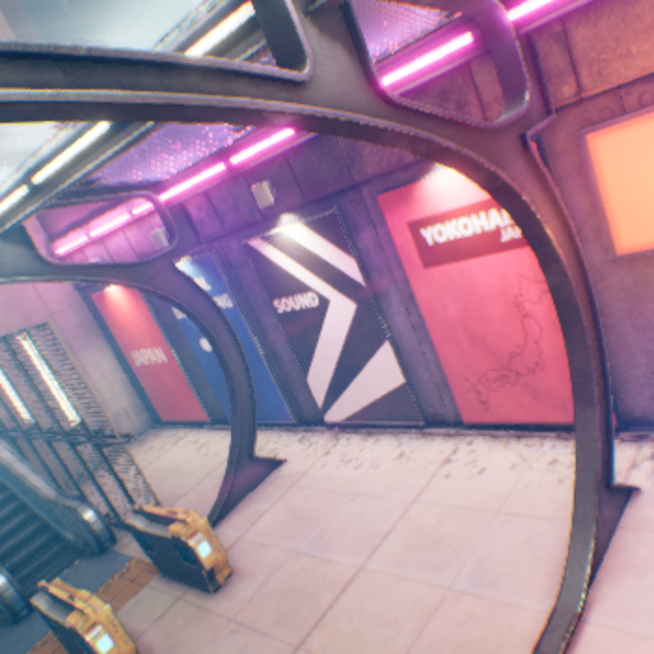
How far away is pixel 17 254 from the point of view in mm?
9523

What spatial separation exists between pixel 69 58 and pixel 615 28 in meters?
6.12

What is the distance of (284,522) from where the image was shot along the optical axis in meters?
10.5

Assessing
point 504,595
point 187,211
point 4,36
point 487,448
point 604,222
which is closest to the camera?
point 504,595

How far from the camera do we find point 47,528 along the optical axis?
1370cm

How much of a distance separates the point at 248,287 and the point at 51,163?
5.70 metres

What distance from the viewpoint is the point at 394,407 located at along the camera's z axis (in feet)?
38.0

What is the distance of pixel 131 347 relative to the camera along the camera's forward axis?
17153 millimetres

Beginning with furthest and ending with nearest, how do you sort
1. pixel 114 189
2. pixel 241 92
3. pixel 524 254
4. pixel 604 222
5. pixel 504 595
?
1. pixel 114 189
2. pixel 524 254
3. pixel 604 222
4. pixel 504 595
5. pixel 241 92

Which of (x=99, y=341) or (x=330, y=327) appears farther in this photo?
(x=99, y=341)

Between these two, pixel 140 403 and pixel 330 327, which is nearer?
pixel 330 327

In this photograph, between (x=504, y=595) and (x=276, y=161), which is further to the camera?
(x=276, y=161)

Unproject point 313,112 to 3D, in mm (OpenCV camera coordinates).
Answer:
(-92, -1449, 4185)

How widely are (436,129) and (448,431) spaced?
6843 millimetres

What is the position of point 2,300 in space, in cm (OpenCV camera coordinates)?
(-886, -67, 1627)

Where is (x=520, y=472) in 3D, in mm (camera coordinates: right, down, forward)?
(3005, 2279, 9156)

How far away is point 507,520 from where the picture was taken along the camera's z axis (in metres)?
8.25

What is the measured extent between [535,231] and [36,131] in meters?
15.9

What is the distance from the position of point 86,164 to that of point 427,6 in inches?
162

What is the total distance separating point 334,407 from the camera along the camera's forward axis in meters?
12.7

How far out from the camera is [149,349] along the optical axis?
1653 cm

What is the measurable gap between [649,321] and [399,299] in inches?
154

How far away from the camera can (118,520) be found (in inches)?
503
